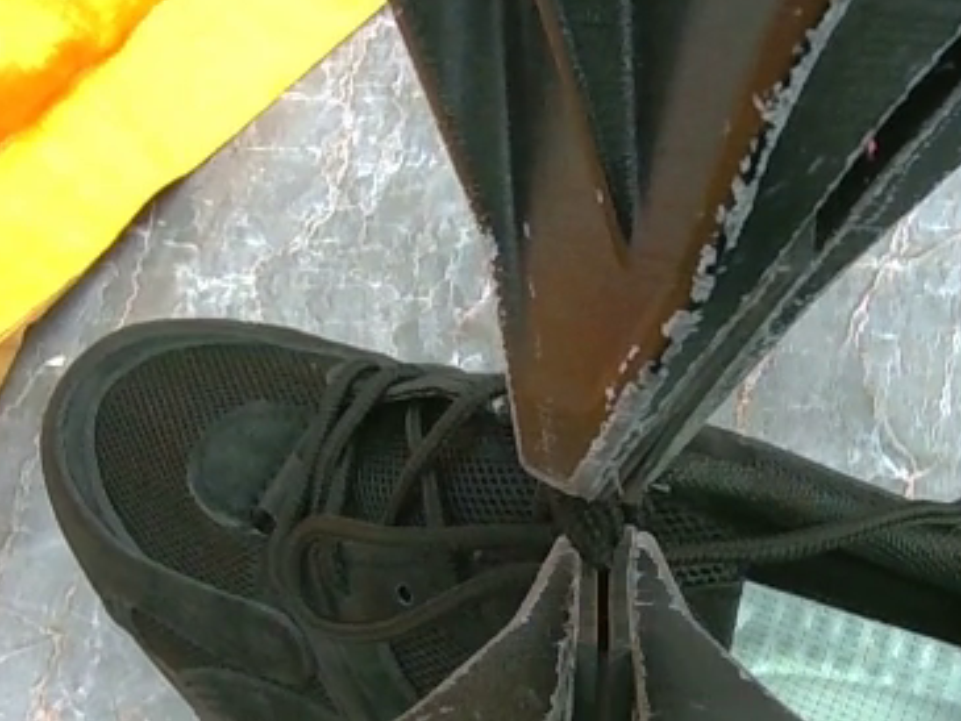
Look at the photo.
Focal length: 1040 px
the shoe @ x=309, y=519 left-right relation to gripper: left
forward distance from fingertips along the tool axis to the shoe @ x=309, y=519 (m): 0.033
